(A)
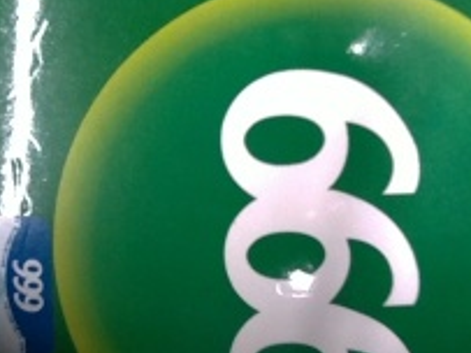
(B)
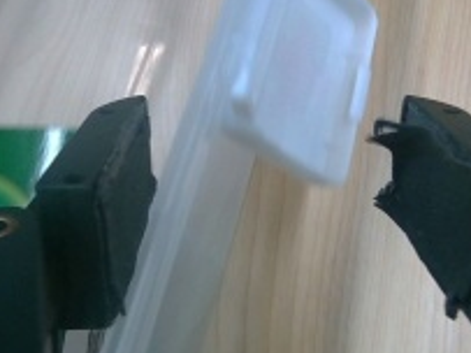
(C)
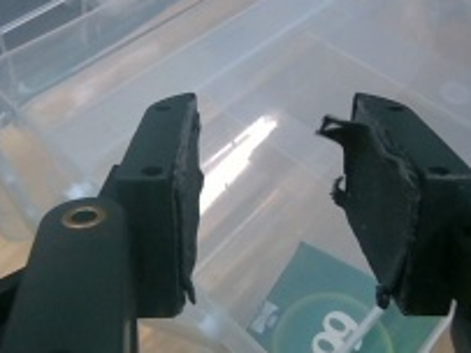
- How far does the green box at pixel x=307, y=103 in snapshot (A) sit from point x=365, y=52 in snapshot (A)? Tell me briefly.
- It comes to 1.0 cm.
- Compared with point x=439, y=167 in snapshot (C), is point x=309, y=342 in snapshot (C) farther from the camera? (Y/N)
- Y
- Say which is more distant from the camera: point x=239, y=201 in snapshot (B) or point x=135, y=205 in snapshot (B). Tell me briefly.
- Point x=239, y=201 in snapshot (B), by depth.
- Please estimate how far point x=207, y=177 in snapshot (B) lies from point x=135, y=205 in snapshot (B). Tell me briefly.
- Estimated: 13.0 cm.
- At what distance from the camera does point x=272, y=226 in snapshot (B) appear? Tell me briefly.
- The depth is 20.9 cm.
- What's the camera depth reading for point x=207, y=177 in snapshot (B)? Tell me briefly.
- Estimated at 22.0 cm.
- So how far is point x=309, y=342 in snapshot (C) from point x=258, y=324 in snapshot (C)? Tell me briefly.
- Close to 2.5 cm.
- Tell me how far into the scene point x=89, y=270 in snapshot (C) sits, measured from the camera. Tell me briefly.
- Looks like 6.4 cm.
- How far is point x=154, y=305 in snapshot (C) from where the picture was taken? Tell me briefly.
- I'd estimate 8.6 cm.
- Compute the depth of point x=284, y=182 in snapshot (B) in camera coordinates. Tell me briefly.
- Point x=284, y=182 in snapshot (B) sits about 21.5 cm away.
